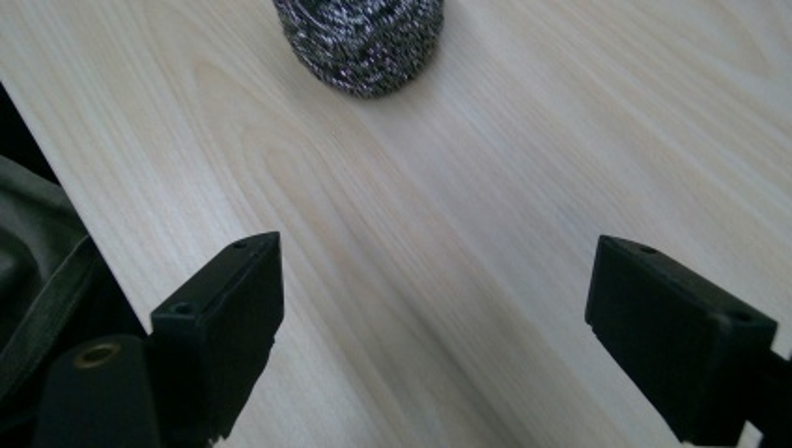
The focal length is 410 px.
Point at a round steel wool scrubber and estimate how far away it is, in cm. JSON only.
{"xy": [365, 42], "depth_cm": 12.7}
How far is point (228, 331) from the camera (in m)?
0.070
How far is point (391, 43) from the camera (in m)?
0.132
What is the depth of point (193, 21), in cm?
17.0
